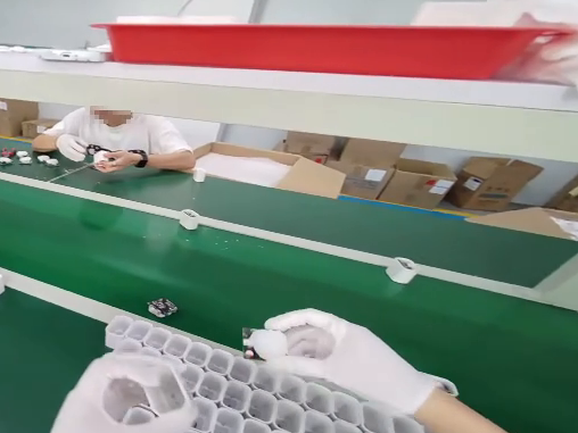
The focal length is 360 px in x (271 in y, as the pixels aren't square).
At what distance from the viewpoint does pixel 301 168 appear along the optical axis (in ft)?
4.98

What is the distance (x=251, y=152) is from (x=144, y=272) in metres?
1.12

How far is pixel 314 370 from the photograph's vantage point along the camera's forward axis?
1.143 ft

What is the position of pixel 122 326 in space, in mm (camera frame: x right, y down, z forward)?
(-211, 204, 457)

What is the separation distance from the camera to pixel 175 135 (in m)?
1.28

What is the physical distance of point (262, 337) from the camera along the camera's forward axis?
362 mm

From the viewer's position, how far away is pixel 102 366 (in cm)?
23.1

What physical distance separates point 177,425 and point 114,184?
100.9 cm

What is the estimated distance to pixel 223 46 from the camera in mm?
324

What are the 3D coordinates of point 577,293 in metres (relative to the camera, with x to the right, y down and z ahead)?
(0.466, 0.188, 0.939)

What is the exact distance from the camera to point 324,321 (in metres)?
0.37

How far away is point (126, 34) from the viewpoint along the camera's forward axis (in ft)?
1.01

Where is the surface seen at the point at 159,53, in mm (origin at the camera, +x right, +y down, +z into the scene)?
(-107, -194, 320)

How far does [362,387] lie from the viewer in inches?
13.64
